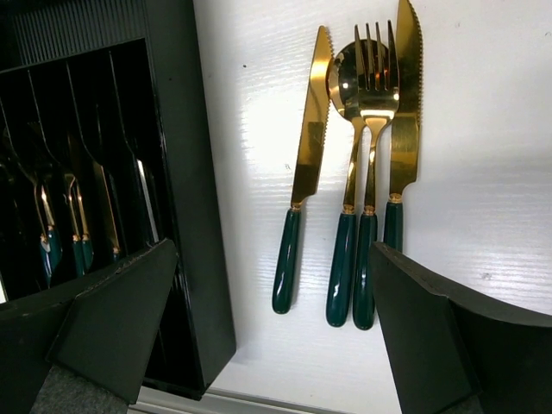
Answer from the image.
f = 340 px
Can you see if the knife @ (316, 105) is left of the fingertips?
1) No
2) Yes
1) No
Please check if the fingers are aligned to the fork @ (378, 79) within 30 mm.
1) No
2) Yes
1) No
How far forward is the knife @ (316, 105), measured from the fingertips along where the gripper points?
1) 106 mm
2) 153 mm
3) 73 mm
1) 106 mm
